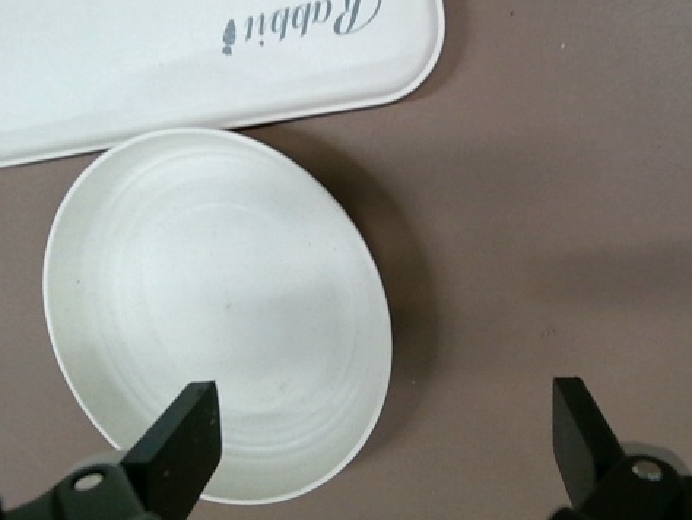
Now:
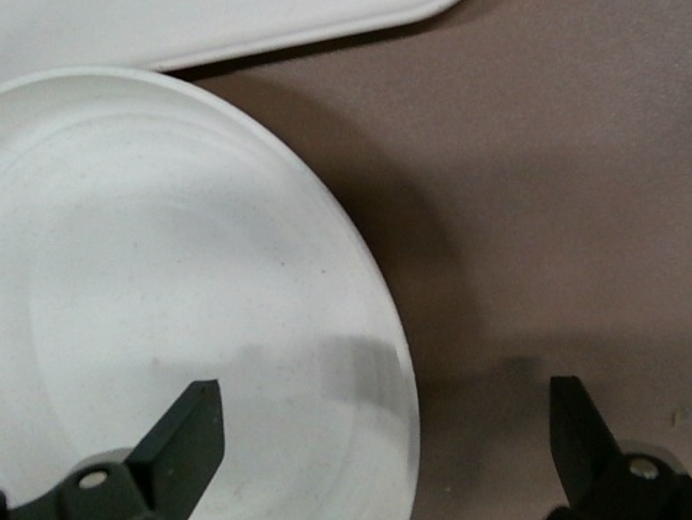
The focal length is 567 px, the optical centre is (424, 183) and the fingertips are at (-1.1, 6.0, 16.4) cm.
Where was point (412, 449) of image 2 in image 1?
[388, 353]
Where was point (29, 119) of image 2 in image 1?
[147, 155]
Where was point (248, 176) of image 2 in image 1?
[286, 190]
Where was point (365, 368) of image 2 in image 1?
[361, 308]
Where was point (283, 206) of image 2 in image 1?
[309, 209]
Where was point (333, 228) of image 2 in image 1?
[340, 222]
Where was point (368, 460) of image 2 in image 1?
[363, 365]
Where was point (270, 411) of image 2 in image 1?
[302, 335]
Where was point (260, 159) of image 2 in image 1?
[293, 181]
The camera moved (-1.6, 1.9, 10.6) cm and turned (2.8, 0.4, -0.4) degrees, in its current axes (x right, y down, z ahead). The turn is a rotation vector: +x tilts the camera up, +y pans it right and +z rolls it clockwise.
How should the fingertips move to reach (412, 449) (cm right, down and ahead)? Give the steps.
In image 1: (388, 353)
Lens distortion: small
Without the rotation = (388, 353) rotated by (-2.8, -0.4, 0.4) degrees = (382, 383)
Parallax in y = 383 - 449 = -66 px
Pixels from centre = 383 - 183 = 200 px
Depth = (focal length * move down - pixels from centre * move ahead) / parallax = (567 * 1.9 - 200 * 10.6) / (-66) = (1077.3 - 2120) / (-66) = -1042.7 / (-66) = 15.8 cm
Right of the camera = (x - centre x) * depth / focal length = (412 - 424) * 15.8 / 567 = -0.3 cm
Down from the camera = (y - centre y) * depth / focal length = (449 - 183) * 15.8 / 567 = 7.4 cm
Offset = (right, down, depth) - fingertips = (-0.3, 7.4, 15.8) - (-1.1, 6.0, 16.4) = (0.8, 1.4, -0.6) cm
Would the fingertips close on that exact spot? maybe
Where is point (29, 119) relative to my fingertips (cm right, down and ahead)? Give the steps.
In image 1: (147, 155)
Lens distortion: small
Without the rotation = (147, 155) rotated by (-2.8, -0.4, 0.4) degrees = (143, 181)
Parallax in x = 143 - 29 = 114 px
Pixels from centre = 143 - 424 = -281 px
Depth = (focal length * move right - pixels from centre * move ahead) / parallax = (567 * (-1.6) - (-281) * 10.6) / 114 = (-907.2 - (-2978.6)) / 114 = 2071.4 / 114 = 18.2 cm
Right of the camera = (x - centre x) * depth / focal length = (29 - 424) * 18.2 / 567 = -12.7 cm
Down from the camera = (y - centre y) * depth / focal length = (119 - 183) * 18.2 / 567 = -2.1 cm
Offset = (right, down, depth) - fingertips = (-12.7, -2.1, 18.2) - (-1.1, 6.0, 16.4) = (-11.6, -8.1, 1.8) cm
Would the fingertips close on that exact spot? no
